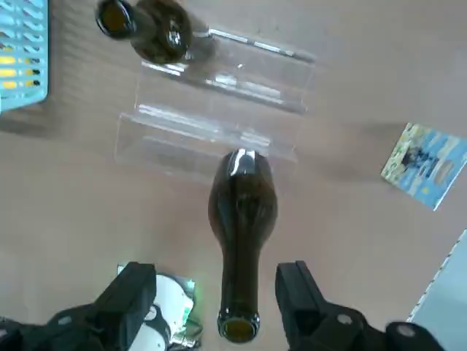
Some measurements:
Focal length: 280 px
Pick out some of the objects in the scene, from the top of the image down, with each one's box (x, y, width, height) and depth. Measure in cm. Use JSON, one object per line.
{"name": "light blue plastic basket", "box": [0, 0, 48, 113], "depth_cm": 46.1}
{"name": "dark glass bottle", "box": [96, 0, 114, 64], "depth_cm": 28.2}
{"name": "blue picture card", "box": [382, 124, 85, 87], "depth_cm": 50.4}
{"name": "dark glass bottle", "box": [209, 149, 68, 195], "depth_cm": 30.7}

